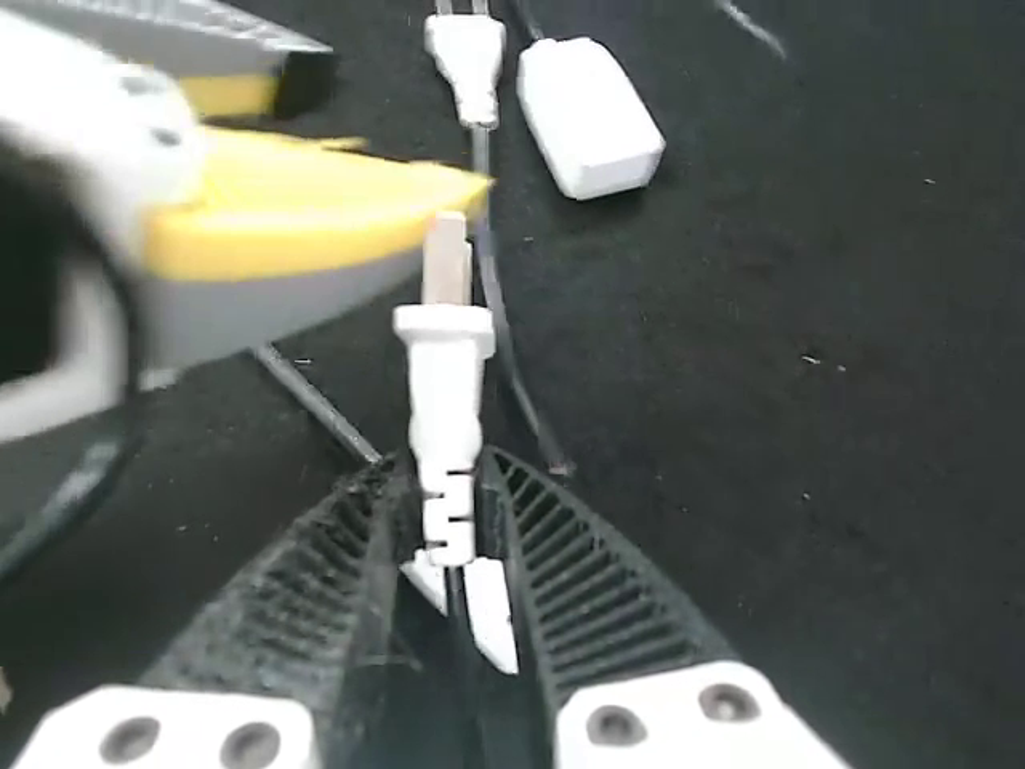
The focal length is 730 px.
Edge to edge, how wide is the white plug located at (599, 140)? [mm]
A grasp on the white plug located at (599, 140) requires a jaw opening of about 35 millimetres.

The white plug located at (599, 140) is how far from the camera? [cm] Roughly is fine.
The white plug located at (599, 140) sits 22 centimetres from the camera.

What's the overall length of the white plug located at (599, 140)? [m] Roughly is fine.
Based on the photo, the length of the white plug located at (599, 140) is estimated at 0.06 metres.

